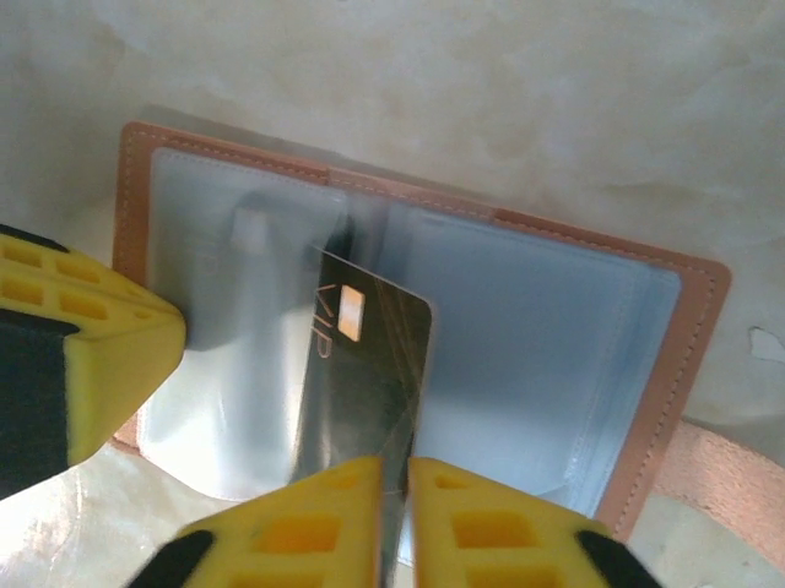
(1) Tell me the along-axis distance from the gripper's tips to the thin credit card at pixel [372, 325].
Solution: Approx. 1.6 centimeters
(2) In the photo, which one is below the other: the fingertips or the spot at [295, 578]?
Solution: The spot at [295, 578]
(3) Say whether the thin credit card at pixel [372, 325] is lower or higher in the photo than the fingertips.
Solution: Higher
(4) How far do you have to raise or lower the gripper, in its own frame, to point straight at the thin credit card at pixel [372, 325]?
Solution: Up: 2.6 centimeters
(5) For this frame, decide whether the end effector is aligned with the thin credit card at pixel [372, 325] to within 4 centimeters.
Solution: Yes
